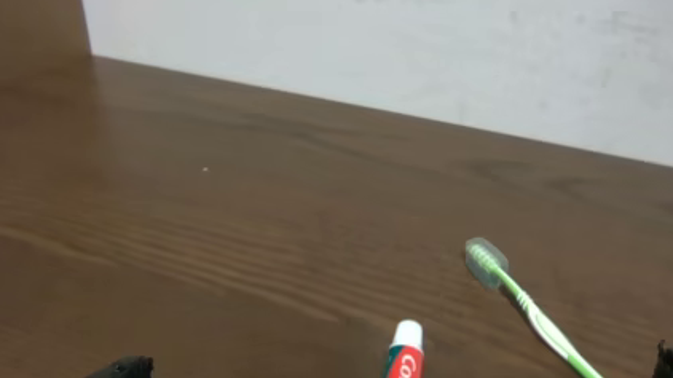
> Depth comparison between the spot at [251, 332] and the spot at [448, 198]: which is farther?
the spot at [448, 198]
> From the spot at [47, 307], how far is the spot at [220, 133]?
26.2 cm
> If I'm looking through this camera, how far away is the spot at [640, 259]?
40.0 cm
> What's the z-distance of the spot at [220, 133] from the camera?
55.5 cm
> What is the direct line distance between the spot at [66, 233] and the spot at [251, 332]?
17.4 cm
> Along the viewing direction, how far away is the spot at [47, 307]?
33.5 cm
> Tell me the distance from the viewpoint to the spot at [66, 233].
40.0 cm
